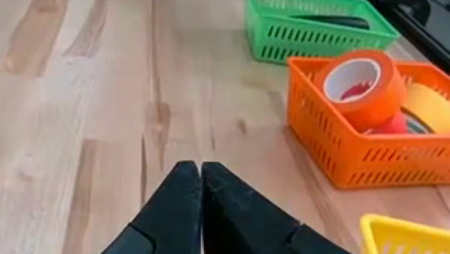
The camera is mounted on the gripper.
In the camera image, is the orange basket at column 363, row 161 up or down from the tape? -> Down.
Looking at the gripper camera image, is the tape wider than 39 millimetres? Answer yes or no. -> Yes.
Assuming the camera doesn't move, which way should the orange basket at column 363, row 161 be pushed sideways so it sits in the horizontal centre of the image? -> Left.
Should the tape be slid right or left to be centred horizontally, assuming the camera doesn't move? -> Left.
